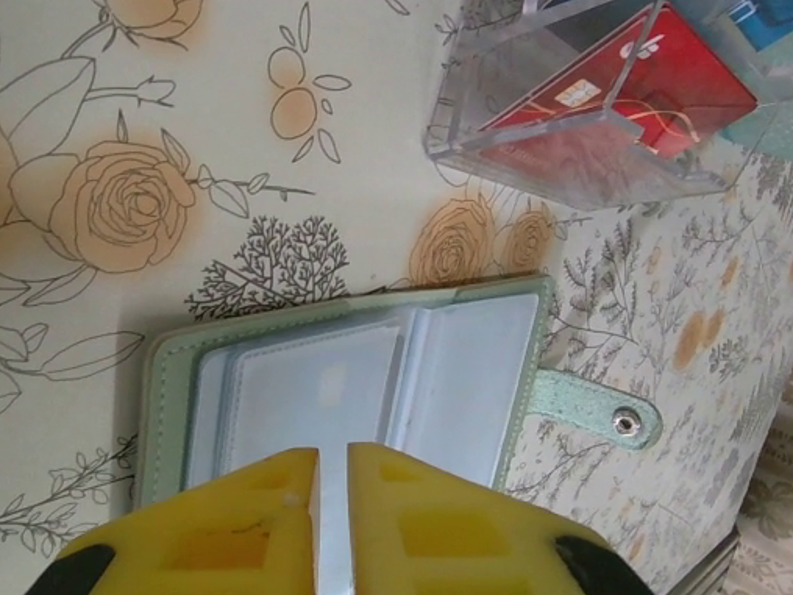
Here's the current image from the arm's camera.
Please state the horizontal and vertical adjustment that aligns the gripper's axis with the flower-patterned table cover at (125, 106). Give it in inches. left: 1.5 inches and up: 1.9 inches
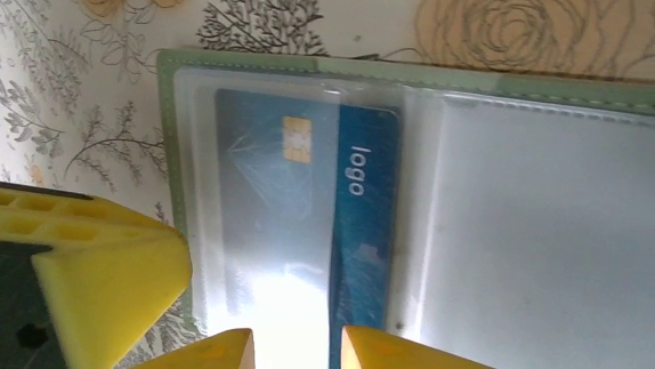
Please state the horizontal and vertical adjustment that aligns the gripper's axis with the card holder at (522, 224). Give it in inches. right: 1.6 inches and up: 1.1 inches
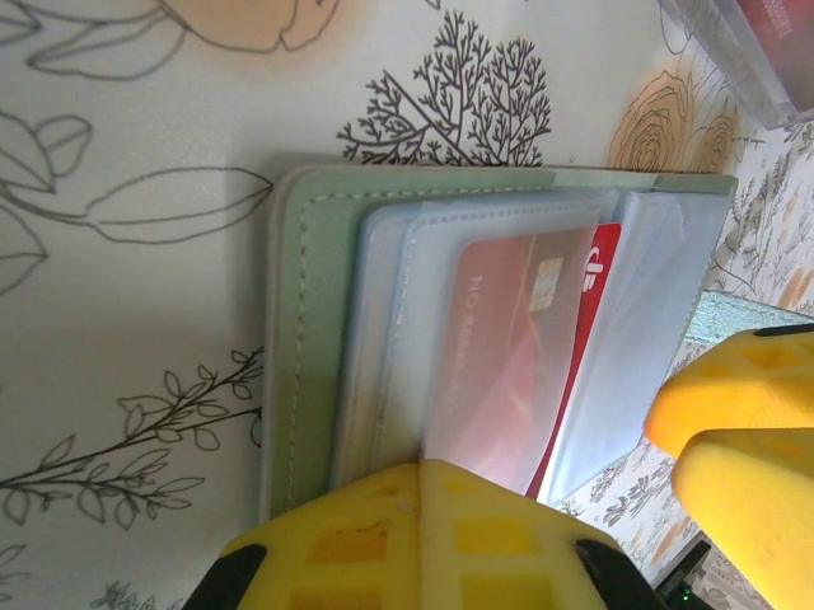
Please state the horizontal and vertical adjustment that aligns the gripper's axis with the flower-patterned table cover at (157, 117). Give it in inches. left: 1.1 inches and up: 2.6 inches
